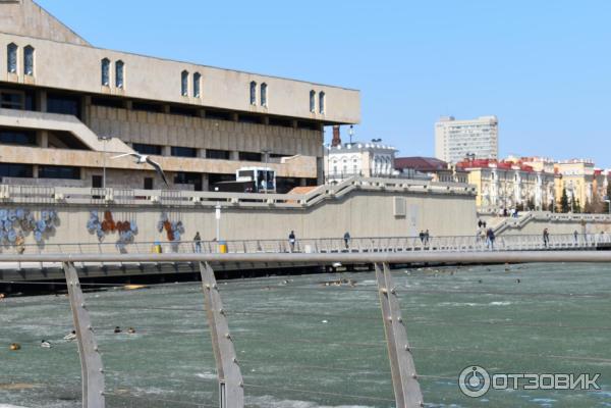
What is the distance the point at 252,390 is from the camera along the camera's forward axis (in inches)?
581

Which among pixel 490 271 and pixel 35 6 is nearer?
pixel 490 271

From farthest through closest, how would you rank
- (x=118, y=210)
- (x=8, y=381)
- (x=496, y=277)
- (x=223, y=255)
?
(x=118, y=210) > (x=496, y=277) > (x=8, y=381) > (x=223, y=255)

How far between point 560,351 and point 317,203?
55852mm

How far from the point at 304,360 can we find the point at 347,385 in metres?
4.03

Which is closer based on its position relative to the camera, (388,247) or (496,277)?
(496,277)

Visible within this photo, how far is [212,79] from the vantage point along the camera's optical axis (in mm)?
77438

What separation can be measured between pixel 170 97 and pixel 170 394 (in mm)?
61539

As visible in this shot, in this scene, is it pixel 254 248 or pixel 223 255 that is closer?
pixel 223 255

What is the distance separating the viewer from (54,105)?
6925 cm

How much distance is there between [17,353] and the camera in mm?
20047

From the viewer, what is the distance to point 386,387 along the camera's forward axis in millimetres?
15156

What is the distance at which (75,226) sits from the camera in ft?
193

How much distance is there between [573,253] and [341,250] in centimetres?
6658

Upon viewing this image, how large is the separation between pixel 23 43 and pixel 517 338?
49.5 meters

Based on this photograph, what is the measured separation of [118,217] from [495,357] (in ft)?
147

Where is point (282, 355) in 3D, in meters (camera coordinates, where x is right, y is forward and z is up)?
(-0.45, 19.88, -2.94)

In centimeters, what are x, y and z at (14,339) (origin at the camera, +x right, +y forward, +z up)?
(-647, 2273, -300)

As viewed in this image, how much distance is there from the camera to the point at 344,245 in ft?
244

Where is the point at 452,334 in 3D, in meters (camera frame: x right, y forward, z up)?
(3.45, 23.97, -3.04)

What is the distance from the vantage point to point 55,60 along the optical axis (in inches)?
2623

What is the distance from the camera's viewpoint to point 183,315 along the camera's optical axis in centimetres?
2783

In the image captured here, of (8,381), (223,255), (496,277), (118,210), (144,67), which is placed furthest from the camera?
(144,67)
